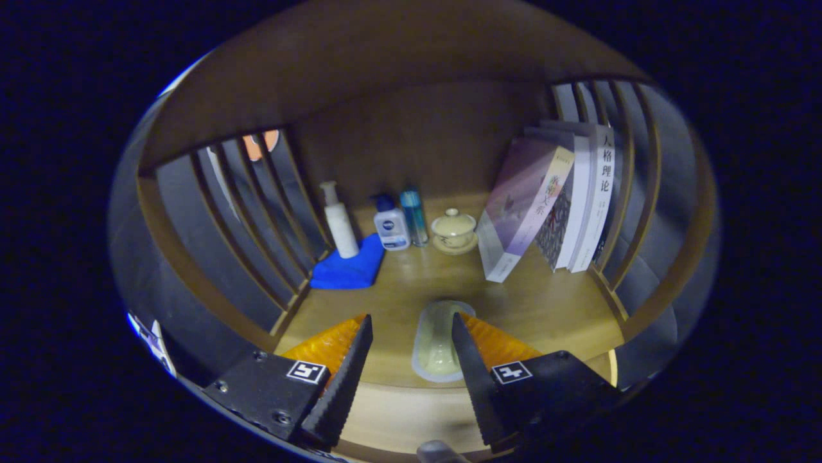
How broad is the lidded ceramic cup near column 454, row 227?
Roughly 7.7 cm.

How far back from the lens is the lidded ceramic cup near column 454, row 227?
Roughly 36.6 cm.

